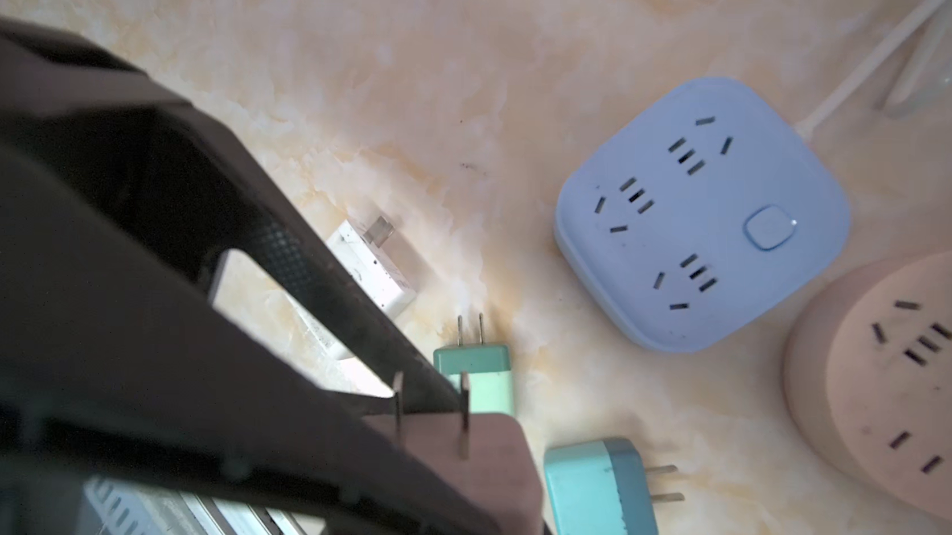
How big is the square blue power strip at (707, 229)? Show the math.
Actual span ~ 9.7 cm
Endpoints: (624, 127), (770, 308)
Span in the image = sqrt((770 - 624)**2 + (308 - 127)**2) = 233 px
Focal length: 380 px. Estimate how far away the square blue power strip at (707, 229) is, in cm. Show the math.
Depth = focal length * actual span / span in the image = 380 * 9.7 / 233 = 15.8 cm
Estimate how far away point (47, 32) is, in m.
0.07
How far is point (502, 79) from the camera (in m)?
0.22
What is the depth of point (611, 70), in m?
0.21
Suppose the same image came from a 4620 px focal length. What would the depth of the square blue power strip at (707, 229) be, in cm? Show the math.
Depth = focal length * actual span / span in the image = 4620 * 9.7 / 233 = 192.3 cm
